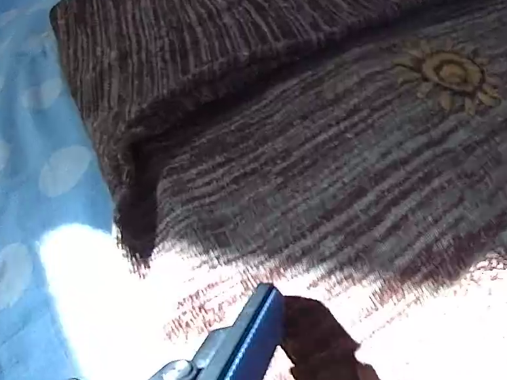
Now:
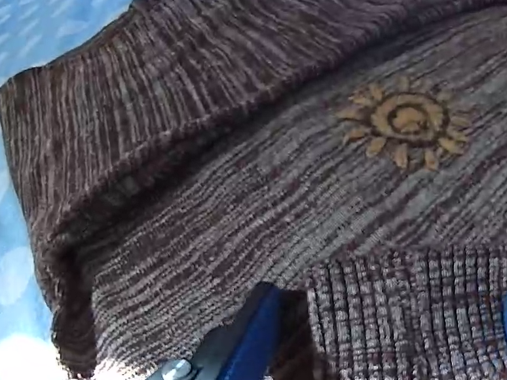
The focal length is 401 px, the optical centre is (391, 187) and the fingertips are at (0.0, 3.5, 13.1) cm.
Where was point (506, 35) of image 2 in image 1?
out of view
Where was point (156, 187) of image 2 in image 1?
[228, 98]
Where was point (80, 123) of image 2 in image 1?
[148, 39]
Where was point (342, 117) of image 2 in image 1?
[397, 63]
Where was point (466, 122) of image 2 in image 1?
[498, 82]
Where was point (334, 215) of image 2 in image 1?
[389, 137]
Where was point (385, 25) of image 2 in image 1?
out of view
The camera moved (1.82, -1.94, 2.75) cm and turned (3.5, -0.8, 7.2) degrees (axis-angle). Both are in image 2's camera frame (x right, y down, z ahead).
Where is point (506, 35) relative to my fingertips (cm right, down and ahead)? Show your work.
Same point in image 1: out of view, so can't triangulate
Estimated depth ~ 21.6 cm
Right of the camera ~ 6.7 cm
Down from the camera ~ -8.9 cm
Offset = (right, down, depth) - fingertips = (6.7, -8.9, 21.6) - (0.0, 3.5, 13.1) = (6.7, -12.4, 8.5) cm
Between the fingers? no
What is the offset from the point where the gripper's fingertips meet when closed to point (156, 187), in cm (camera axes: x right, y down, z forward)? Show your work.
Same point in image 1: (228, 98)
Lens distortion: too large to triangulate
Estimated depth ~ 13.5 cm
Right of the camera ~ -9.0 cm
Down from the camera ~ 0.0 cm
Offset = (right, down, depth) - fingertips = (-9.0, 0.0, 13.5) - (0.0, 3.5, 13.1) = (-9.0, -3.5, 0.4) cm
Between the fingers? no
